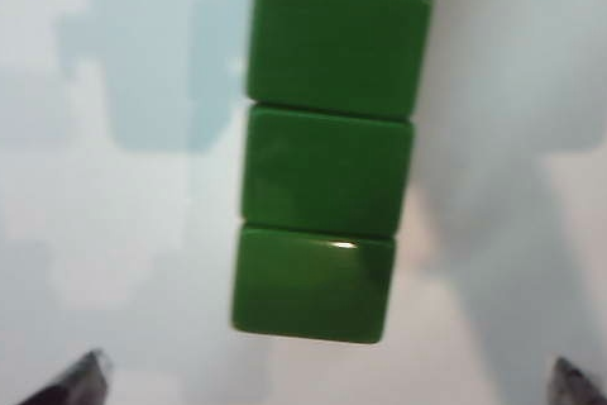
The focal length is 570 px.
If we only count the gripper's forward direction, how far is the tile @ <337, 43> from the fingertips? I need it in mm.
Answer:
71 mm.
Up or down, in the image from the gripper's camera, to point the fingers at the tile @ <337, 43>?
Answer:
Up.
